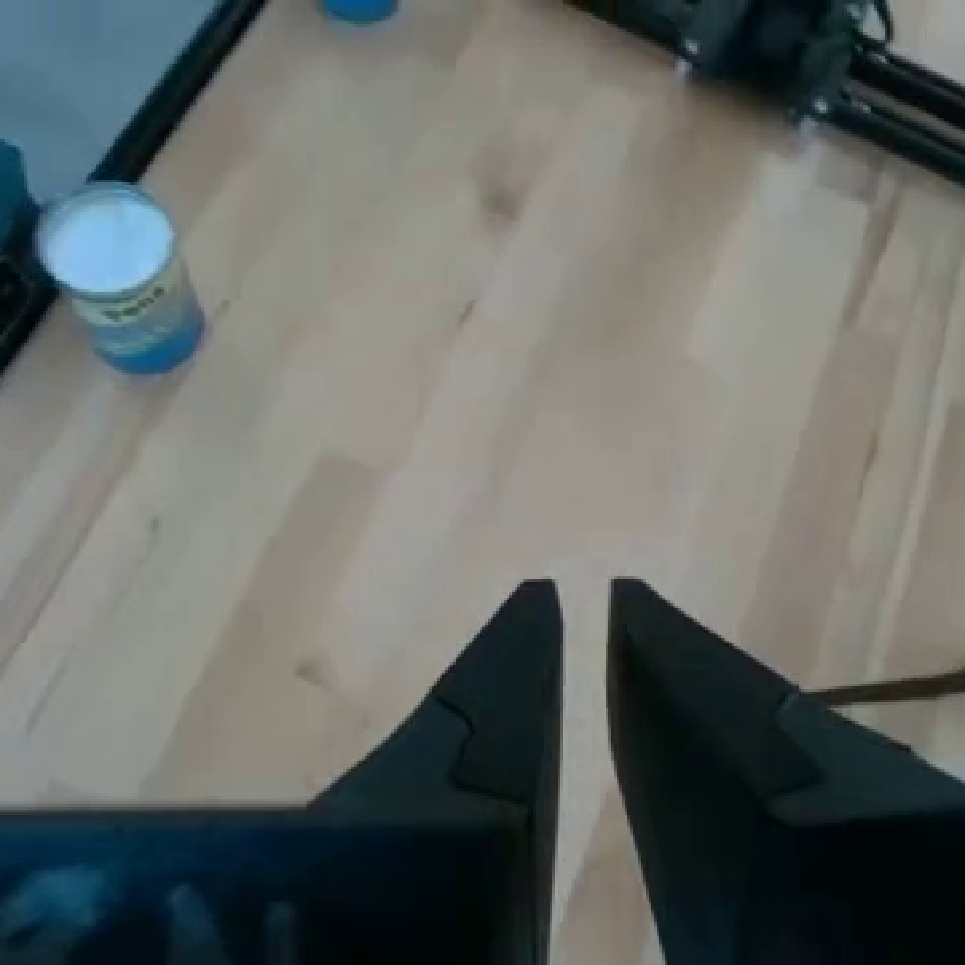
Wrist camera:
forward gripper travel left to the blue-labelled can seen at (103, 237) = 37.6 cm
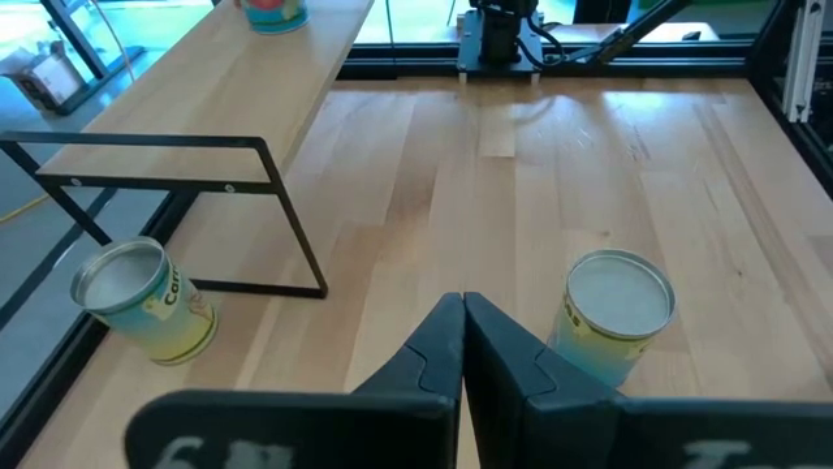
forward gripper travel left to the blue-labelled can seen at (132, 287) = 19.1 cm
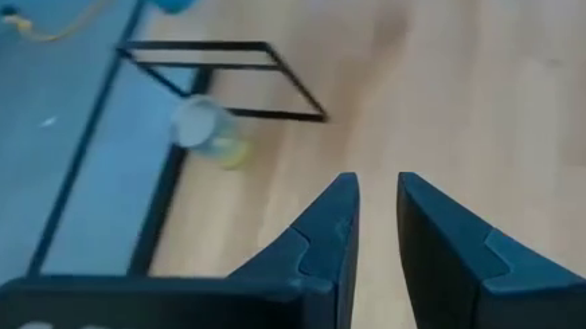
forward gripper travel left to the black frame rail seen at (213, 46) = 34.4 cm
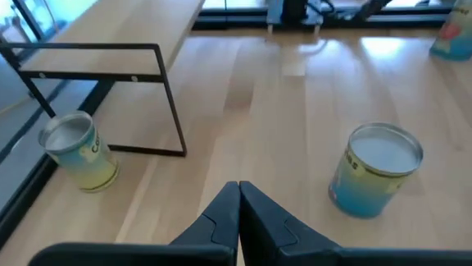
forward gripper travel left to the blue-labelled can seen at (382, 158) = 14.7 cm
